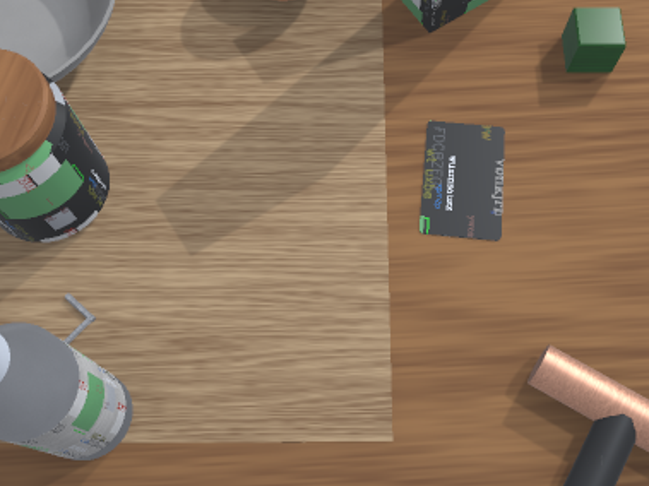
Is the camera closer to the jar seen at 11,144 than to the bottle seen at 28,389?
[A] Yes
[B] No
[B]
Is the camera closer to the spot at 26,76 than to the spot at 646,237?
[A] No
[B] Yes
[B]
Is the camera closer to the spot at 7,201 than to the spot at 95,106?
[A] No
[B] Yes
[B]
Checking: how far is the spot at 28,166 from my camera right now?
[A] 73.6 cm
[B] 40.5 cm
[B]
Report the point-to-point distance between the spot at 473,314 and the spot at 113,428.
[A] 13.6 cm
[B] 37.5 cm
[C] 22.6 cm
[C]
